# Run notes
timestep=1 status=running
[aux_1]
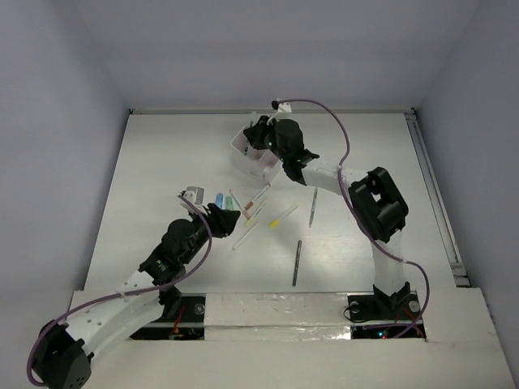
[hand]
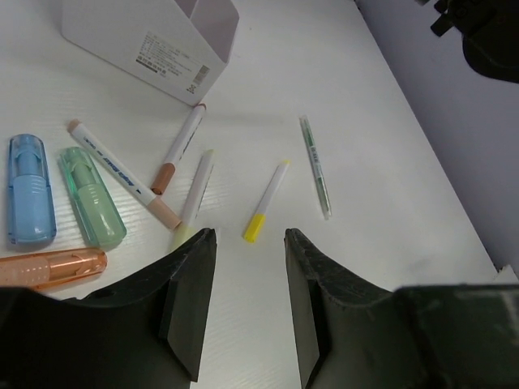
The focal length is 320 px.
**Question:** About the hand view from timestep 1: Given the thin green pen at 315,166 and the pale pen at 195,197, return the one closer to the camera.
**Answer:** The pale pen.

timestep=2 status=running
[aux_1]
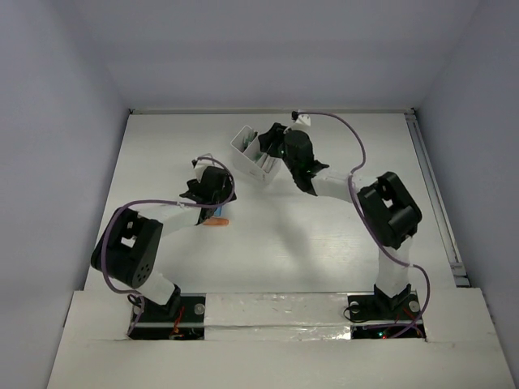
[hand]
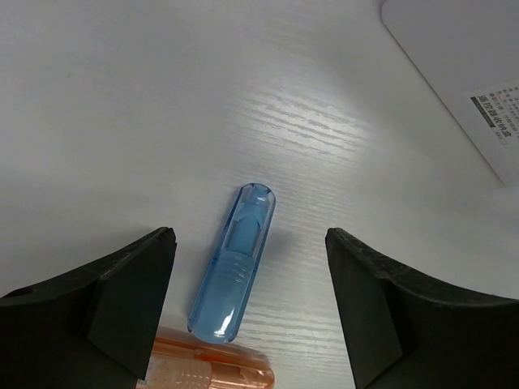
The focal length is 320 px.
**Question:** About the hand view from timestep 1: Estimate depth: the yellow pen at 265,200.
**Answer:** 34.9 cm.

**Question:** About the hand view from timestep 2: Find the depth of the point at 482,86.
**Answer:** 15.9 cm.

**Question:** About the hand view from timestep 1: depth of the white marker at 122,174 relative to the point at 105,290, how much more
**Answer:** 19.0 cm.

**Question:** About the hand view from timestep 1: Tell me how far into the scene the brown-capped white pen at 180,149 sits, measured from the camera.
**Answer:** 30.8 cm.

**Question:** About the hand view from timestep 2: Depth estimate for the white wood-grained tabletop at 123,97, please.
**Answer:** 15.6 cm.

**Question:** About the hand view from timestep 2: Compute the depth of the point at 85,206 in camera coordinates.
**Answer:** 15.7 cm.

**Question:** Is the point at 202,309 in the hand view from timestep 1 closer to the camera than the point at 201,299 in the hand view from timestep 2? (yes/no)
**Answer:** Yes.

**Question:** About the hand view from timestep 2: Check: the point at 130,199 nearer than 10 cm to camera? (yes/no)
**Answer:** No.

